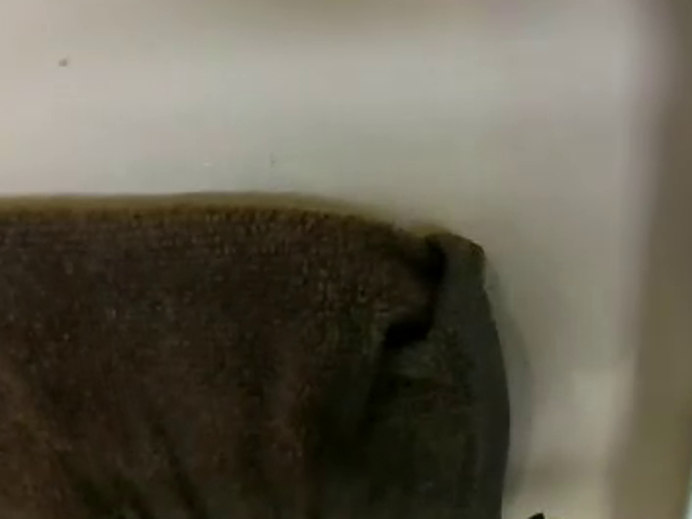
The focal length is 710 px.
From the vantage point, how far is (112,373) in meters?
0.134

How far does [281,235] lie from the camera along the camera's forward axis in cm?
12.8

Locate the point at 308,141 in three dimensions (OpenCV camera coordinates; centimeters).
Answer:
(-0.7, -2.2, 13.0)

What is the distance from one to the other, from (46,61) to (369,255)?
2.81 inches

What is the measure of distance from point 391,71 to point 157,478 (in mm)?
93

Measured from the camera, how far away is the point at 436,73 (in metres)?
0.127

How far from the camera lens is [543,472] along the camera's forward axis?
15.0cm

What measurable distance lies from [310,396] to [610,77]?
8.4cm

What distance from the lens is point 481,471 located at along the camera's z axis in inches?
5.65

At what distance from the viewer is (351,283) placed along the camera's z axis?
12.8 centimetres

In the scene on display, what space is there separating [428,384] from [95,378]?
6.6 centimetres

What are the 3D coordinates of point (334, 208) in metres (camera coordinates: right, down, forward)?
(-0.002, -0.010, 0.133)

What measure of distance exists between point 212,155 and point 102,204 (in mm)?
24

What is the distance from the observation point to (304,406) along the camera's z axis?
0.436 ft

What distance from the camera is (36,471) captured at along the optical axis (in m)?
0.140

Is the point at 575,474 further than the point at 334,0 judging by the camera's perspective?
Yes

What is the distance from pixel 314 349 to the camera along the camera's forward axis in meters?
0.130

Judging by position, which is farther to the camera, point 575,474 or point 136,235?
point 575,474

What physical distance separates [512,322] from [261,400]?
5.2 cm

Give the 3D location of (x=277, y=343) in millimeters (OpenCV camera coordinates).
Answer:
(-13, 16, 131)
